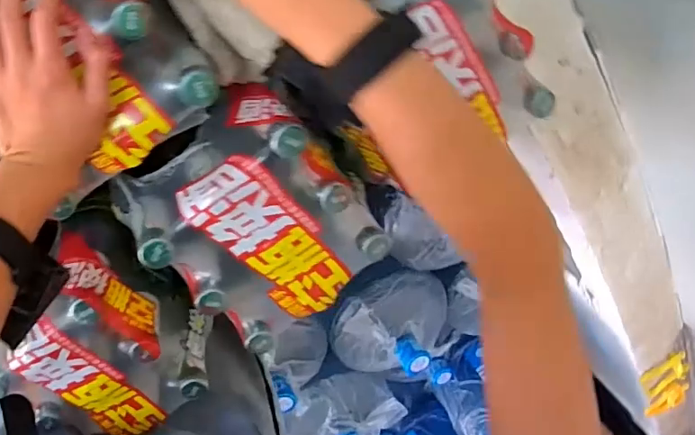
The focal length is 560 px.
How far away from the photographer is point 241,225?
426 millimetres

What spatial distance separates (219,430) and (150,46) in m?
0.39

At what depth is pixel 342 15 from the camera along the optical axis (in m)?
0.28

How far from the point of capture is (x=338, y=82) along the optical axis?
29.8 centimetres

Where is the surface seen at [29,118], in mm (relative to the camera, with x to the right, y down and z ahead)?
(-200, -61, 306)

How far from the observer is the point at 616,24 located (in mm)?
653

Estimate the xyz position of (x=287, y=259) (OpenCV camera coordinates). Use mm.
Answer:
(-49, 34, 453)

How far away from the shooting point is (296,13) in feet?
0.91

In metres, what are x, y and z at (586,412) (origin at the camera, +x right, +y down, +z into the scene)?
(0.121, 0.097, 0.246)

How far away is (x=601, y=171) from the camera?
32.15 inches

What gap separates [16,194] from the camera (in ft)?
0.97

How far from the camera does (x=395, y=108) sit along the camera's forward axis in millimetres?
290

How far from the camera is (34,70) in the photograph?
0.29 m
